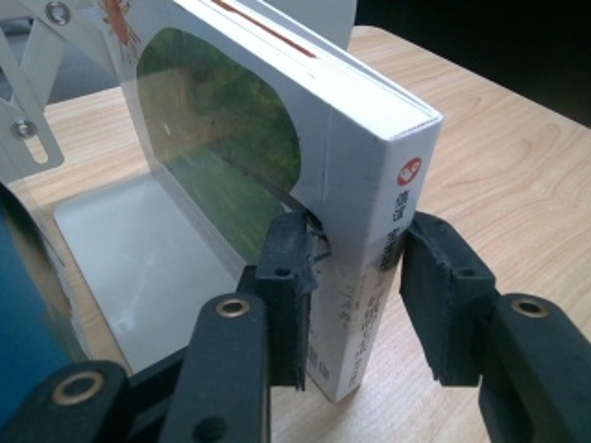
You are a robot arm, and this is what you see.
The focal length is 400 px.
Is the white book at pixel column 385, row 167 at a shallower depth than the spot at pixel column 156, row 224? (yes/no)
Yes.
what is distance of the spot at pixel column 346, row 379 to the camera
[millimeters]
Approx. 143 mm.
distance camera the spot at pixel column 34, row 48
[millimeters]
Approx. 189 mm.
